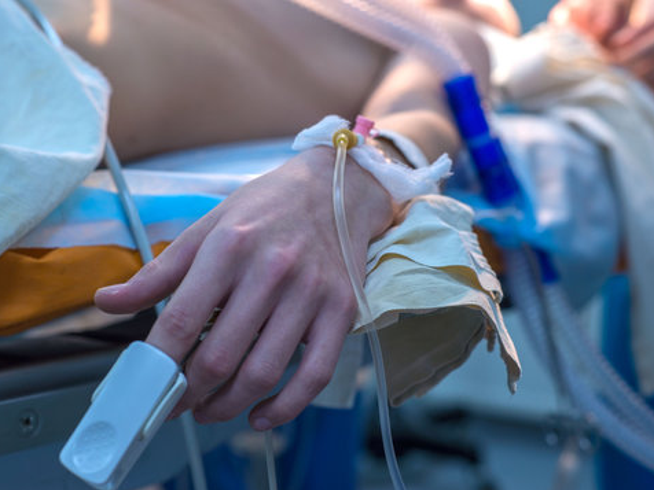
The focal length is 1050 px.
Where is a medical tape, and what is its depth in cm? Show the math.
Location: (378, 162)
Edge pixels: (304, 129), (437, 187)
Apparent size = √((437 − 304)² + (187 − 129)²) = 145 px
True size ≈ 7.7 cm
Depth = focal length × true size / apparent size = 1050 × 7.7 / 145 = 55.8 cm
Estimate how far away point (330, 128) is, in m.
0.545
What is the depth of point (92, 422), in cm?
44.0
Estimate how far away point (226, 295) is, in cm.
47.9
